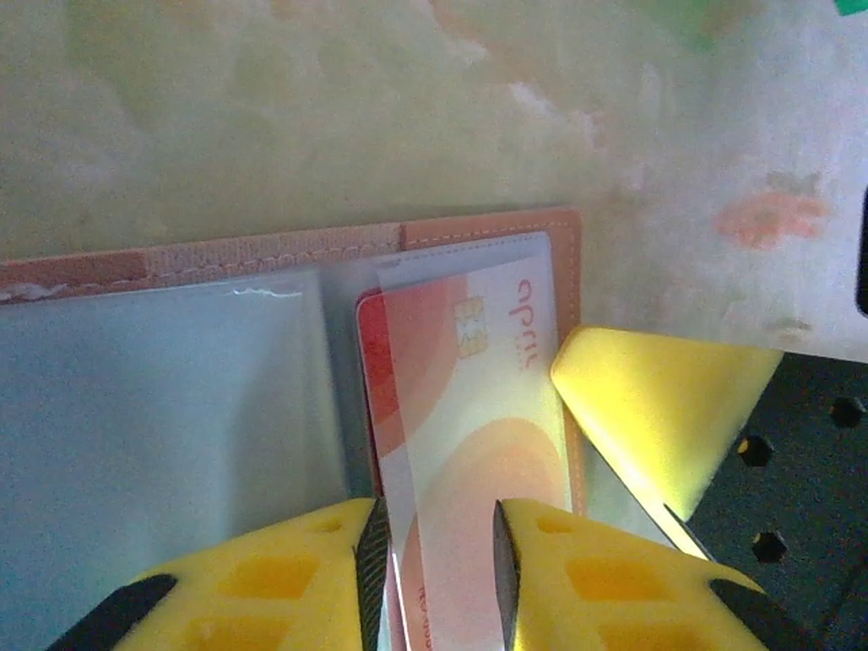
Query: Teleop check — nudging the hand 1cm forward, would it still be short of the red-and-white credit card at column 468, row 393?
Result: yes
